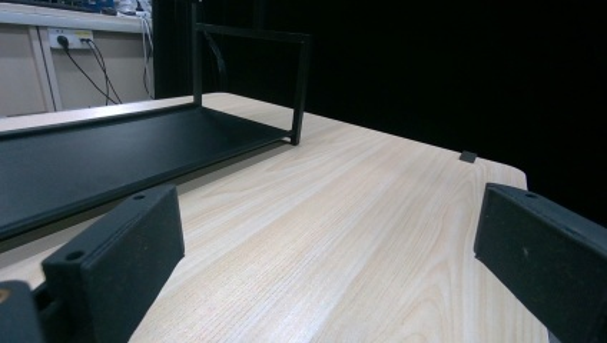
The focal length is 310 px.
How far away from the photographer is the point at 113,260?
0.205 feet

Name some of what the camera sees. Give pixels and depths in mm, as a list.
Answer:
- black rack (108, 153): 317 mm

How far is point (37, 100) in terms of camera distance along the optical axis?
1.32 metres

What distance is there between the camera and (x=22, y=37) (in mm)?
1222

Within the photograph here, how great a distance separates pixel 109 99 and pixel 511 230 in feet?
6.03

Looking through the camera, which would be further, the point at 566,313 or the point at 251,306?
the point at 251,306

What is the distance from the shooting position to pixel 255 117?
507 millimetres

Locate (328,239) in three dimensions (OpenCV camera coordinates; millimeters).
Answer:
(19, 52, 238)

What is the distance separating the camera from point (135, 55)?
5.206ft

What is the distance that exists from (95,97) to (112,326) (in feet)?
5.85

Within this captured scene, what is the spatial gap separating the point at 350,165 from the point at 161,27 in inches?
51.49

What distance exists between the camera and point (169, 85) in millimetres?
1415

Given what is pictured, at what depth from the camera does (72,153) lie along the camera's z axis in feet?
1.01

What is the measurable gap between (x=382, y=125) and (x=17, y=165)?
97.3 centimetres

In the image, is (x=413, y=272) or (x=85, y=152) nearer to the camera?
(x=413, y=272)

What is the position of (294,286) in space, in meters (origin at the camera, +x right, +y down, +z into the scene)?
(-0.006, 0.071, 0.191)

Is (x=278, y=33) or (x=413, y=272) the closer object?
(x=413, y=272)

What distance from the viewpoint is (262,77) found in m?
1.28
